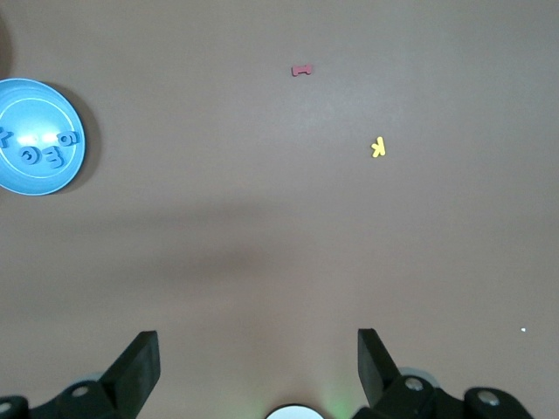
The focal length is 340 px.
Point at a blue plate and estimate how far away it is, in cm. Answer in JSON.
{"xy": [41, 130], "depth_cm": 59.2}
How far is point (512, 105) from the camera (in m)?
0.588
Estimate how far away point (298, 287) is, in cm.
65.0
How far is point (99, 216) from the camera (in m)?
0.626
